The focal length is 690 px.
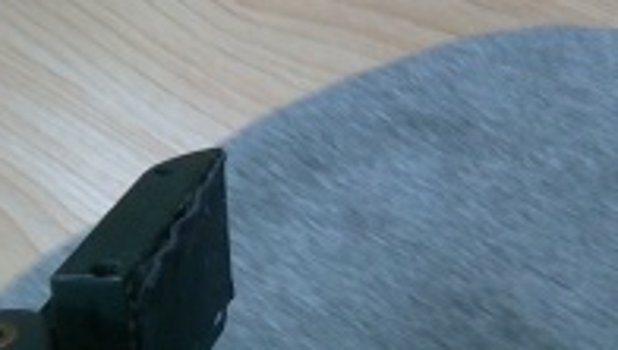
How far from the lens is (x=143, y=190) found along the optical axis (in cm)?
9.0

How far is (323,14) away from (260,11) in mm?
18

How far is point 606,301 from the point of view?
14.2cm

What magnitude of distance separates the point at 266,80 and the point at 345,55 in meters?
0.022

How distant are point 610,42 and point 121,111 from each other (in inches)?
5.08

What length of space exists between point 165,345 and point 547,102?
122 mm

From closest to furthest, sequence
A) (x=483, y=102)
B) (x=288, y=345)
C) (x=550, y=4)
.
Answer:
1. (x=288, y=345)
2. (x=483, y=102)
3. (x=550, y=4)

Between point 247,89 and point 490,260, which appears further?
point 247,89

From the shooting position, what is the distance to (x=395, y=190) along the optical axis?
0.160 meters

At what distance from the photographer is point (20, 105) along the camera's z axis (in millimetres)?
186

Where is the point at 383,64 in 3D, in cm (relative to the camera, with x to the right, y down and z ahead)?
(1.9, -2.8, 17.2)

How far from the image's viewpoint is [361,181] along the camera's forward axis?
162 mm

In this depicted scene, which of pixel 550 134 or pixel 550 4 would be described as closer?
pixel 550 134

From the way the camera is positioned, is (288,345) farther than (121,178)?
No

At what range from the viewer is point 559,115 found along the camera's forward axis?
0.165 m

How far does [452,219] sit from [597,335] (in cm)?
4.0

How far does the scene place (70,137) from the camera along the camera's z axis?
179 mm

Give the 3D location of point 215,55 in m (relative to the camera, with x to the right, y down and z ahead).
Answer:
(-0.025, -0.033, 0.189)

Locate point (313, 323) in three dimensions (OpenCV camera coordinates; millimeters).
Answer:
(1, 31, 146)

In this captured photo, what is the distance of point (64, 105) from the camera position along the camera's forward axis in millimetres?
184

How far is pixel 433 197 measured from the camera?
158 mm

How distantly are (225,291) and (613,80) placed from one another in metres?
0.119

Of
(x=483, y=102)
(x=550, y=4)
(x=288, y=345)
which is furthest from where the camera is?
(x=550, y=4)
